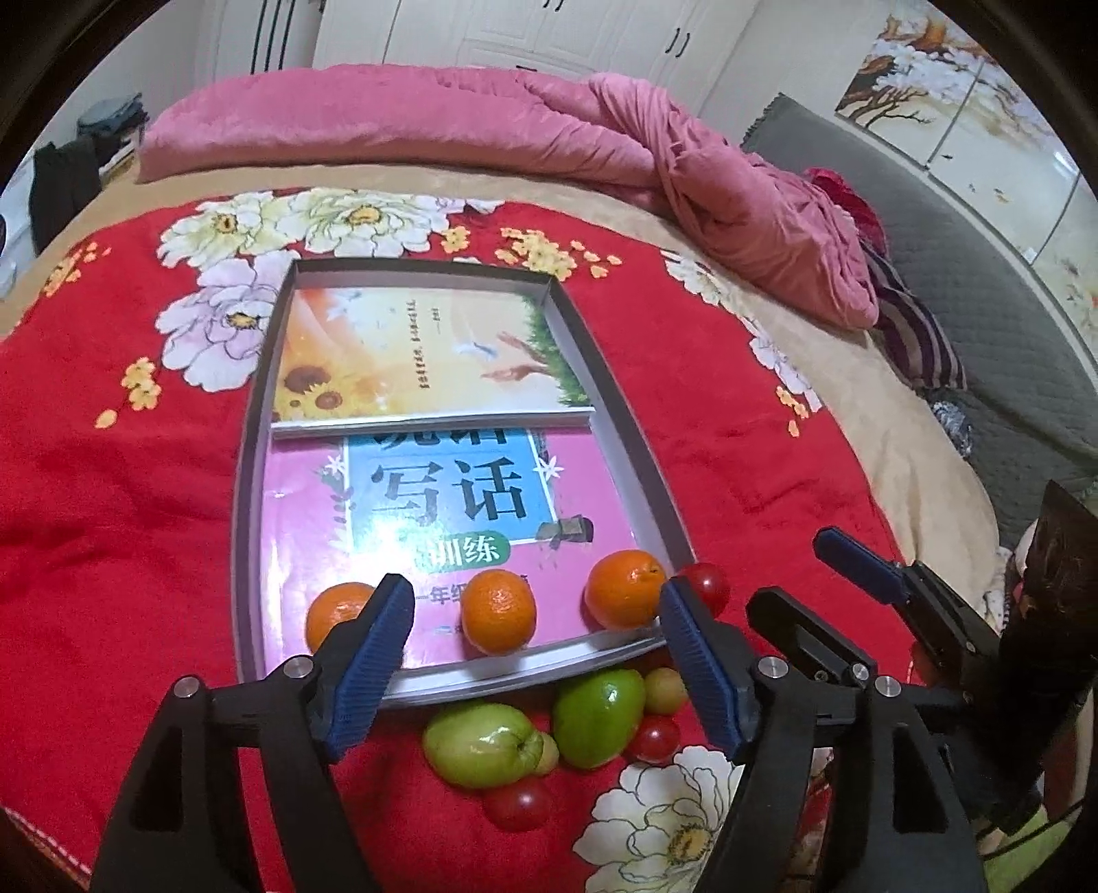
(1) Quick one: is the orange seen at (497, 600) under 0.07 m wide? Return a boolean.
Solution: True
